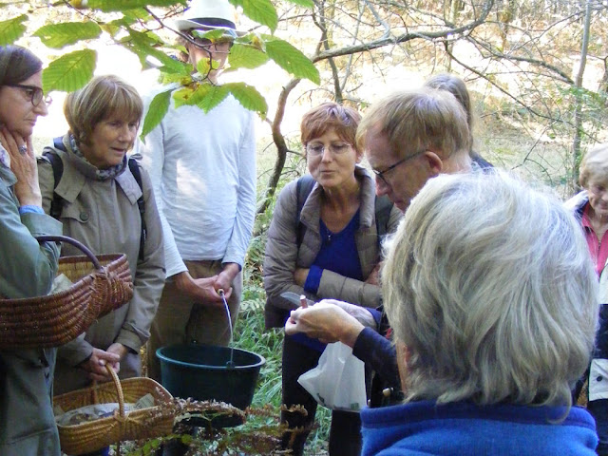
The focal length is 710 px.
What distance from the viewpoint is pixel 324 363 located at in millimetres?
2691

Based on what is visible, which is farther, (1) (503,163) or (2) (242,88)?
(1) (503,163)

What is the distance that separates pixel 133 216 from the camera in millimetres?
3102

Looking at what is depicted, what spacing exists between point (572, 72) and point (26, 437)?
22.6 feet

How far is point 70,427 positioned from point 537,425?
1.83 metres

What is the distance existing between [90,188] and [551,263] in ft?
7.26

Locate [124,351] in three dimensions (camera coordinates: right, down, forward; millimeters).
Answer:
(-769, 533, 3033)

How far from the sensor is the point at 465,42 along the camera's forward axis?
22.3 feet

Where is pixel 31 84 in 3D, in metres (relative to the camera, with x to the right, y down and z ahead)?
(-0.98, -0.52, 2.54)

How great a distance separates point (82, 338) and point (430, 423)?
1977 mm

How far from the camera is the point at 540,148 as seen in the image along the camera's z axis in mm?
6898

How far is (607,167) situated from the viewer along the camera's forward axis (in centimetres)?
322

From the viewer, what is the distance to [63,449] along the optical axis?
2.51m

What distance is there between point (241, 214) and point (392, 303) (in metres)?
2.60

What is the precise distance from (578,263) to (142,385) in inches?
85.3

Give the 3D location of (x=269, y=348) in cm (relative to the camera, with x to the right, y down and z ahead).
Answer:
(-27, 94, 550)

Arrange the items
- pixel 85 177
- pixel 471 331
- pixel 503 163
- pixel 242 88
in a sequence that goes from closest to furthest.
pixel 471 331, pixel 242 88, pixel 85 177, pixel 503 163

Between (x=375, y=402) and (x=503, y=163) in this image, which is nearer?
(x=375, y=402)

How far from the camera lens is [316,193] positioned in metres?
3.36

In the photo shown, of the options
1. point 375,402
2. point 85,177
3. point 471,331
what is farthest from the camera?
point 85,177

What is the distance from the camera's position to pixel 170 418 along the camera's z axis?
262cm

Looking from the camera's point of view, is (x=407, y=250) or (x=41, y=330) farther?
(x=41, y=330)

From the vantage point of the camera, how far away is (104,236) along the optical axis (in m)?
2.98
